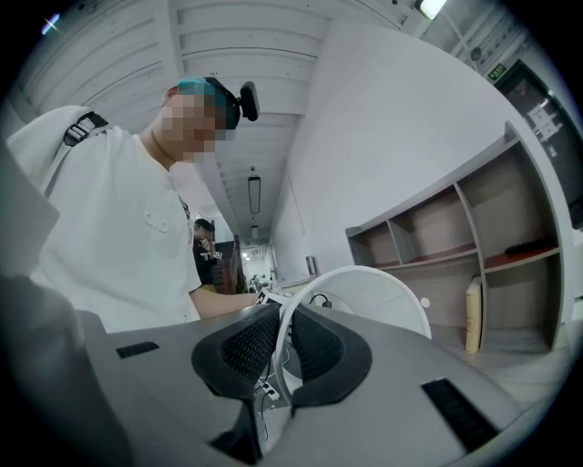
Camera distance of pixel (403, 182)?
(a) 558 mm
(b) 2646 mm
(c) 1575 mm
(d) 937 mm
a
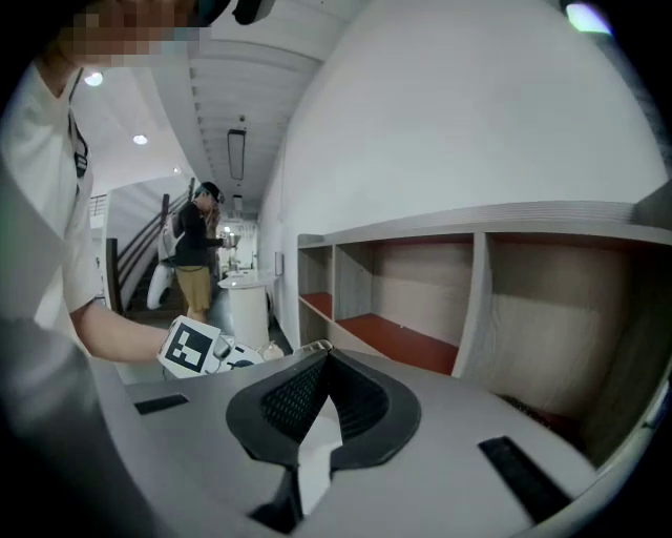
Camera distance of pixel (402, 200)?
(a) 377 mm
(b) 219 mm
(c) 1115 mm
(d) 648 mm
a
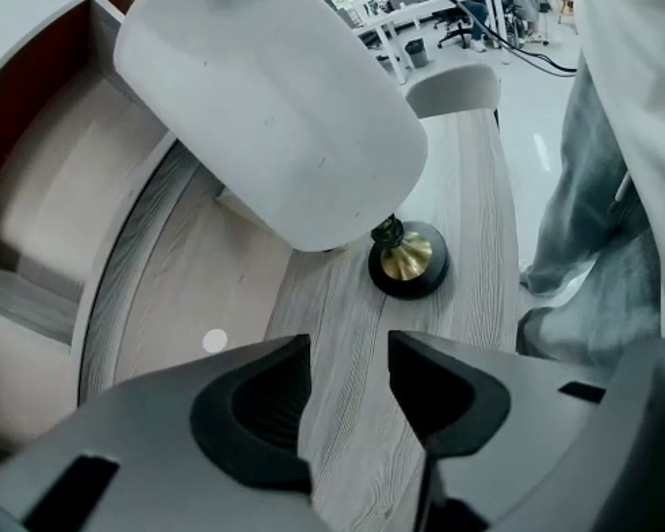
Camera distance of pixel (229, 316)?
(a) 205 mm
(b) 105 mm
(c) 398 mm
c
